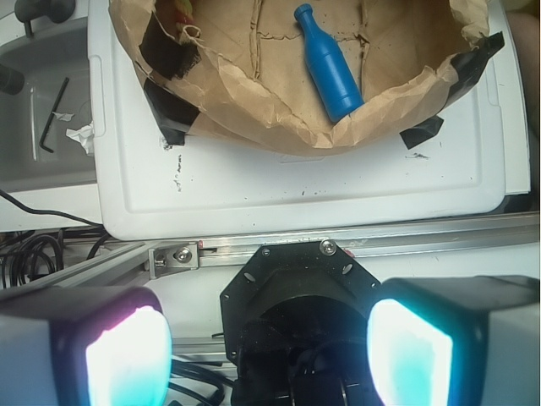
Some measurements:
Operator: How much distance separates the camera from the point at 210,42?
1) 27.2 centimetres
2) 57.6 centimetres
Robot: 1) 27.2 centimetres
